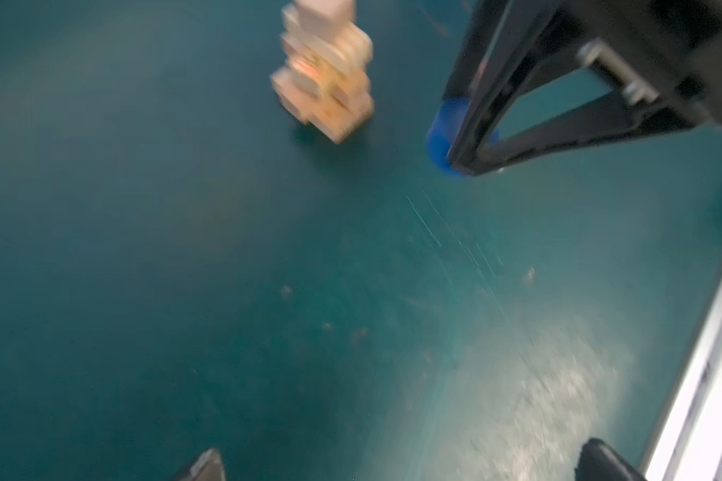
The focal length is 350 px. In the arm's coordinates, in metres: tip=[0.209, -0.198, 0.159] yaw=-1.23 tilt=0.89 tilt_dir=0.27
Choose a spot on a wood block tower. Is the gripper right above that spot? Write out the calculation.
Wood block tower: pixel (323, 82)
Where the gripper would land: (375, 444)
Gap right in the picture ~ -0.046 m
Gap up in the picture ~ 0.224 m
Picture right, in the arm's axes = (cos(yaw), sin(yaw)) = (cos(-1.23), sin(-1.23)) = (0.334, -0.942)
Picture up, in the arm's axes = (-sin(yaw), cos(yaw)) = (0.942, 0.334)
Move = gap right * picture right + gap up * picture up = -0.046 * (0.334, -0.942) + 0.224 * (0.942, 0.334) = (0.196, 0.118) m
Goal = tip + move = (0.209, -0.198) + (0.196, 0.118) = (0.405, -0.080) m
Length of the move = sqrt(0.196**2 + 0.118**2) = 0.229 m
Lined up (within 0.02 m)? 0.229 >= 0.02, so no
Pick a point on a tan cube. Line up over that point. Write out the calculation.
Tan cube: pixel (323, 1)
Where the gripper would land: (375, 444)
Gap right in the picture ~ -0.044 m
Gap up in the picture ~ 0.250 m
Picture right, in the arm's axes = (cos(yaw), sin(yaw)) = (cos(-1.23), sin(-1.23)) = (0.334, -0.942)
Picture up, in the arm's axes = (-sin(yaw), cos(yaw)) = (0.942, 0.334)
Move = gap right * picture right + gap up * picture up = -0.044 * (0.334, -0.942) + 0.250 * (0.942, 0.334) = (0.221, 0.125) m
Goal = tip + move = (0.209, -0.198) + (0.221, 0.125) = (0.430, -0.073) m
Length of the move = sqrt(0.221**2 + 0.125**2) = 0.254 m
Already lined up (within 0.02 m)? 0.254 >= 0.02, so no
